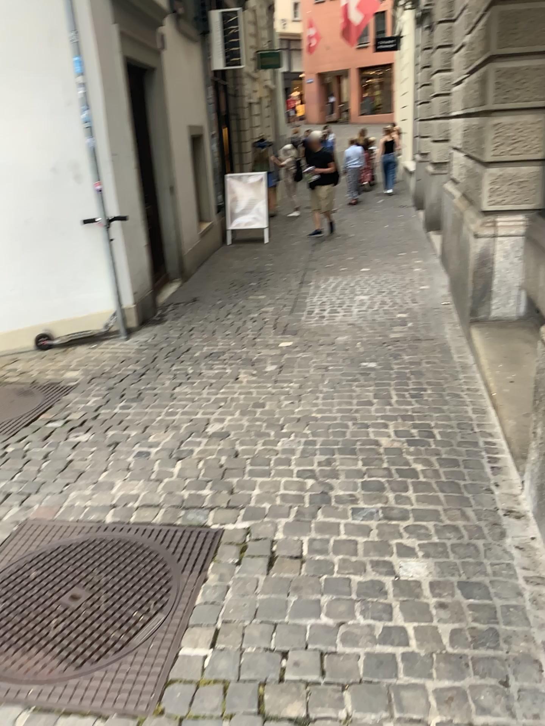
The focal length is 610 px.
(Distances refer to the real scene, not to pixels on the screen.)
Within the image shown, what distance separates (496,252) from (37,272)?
3348 mm

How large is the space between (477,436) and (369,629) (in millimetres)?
1442

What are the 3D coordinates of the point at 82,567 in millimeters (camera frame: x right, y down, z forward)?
(-656, 737, 2102)

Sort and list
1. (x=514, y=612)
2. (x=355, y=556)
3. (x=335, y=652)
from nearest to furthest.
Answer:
(x=335, y=652), (x=514, y=612), (x=355, y=556)

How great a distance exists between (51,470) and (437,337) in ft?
9.62

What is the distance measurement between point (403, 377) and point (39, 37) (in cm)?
343

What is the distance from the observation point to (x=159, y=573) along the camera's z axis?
6.70ft

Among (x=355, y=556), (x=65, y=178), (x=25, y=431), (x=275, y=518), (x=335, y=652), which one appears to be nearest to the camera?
(x=335, y=652)

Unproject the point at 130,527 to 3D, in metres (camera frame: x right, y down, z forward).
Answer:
(-0.54, 0.66, 2.31)

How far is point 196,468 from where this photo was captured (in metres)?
2.75

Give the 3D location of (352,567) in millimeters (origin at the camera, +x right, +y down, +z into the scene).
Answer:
(268, 704, 2006)

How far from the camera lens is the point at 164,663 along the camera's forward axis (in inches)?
65.8

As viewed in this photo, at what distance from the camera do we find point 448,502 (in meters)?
2.37

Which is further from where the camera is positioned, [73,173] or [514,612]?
[73,173]

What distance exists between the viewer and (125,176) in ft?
16.1

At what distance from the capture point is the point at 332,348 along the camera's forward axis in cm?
441

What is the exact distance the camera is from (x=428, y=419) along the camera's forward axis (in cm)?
314

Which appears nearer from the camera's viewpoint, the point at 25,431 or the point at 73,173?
the point at 25,431

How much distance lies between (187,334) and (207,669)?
3.43 meters

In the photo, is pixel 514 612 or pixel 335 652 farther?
pixel 514 612

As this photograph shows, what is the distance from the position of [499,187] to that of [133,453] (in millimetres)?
2859

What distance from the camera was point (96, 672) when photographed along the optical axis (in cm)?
166

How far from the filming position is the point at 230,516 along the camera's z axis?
234 cm
